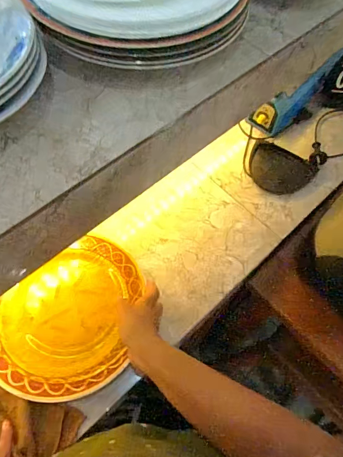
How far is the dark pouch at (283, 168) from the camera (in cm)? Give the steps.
Opposite edges: (252, 151), (314, 177)
Physical span ≈ 14.1 cm
Apparent span = √((314 - 252)² + (177 - 151)²) = 67 px
Focal length ≈ 350 px
Depth = focal length × physical span / apparent span = 350 × 14.1 / 67 = 73.7 cm
